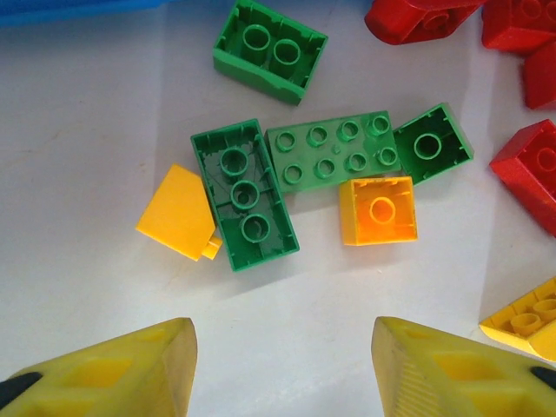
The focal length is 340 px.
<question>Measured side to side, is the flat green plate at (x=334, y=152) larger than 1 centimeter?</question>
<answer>Yes.</answer>
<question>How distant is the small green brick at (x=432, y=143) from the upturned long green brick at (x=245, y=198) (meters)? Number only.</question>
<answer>0.101</answer>
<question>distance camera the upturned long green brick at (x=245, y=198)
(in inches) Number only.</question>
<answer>6.2</answer>
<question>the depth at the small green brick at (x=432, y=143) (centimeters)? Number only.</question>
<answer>17.6</answer>
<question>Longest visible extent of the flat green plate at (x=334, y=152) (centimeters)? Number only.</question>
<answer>6.3</answer>
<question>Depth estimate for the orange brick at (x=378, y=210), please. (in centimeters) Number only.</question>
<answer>16.6</answer>
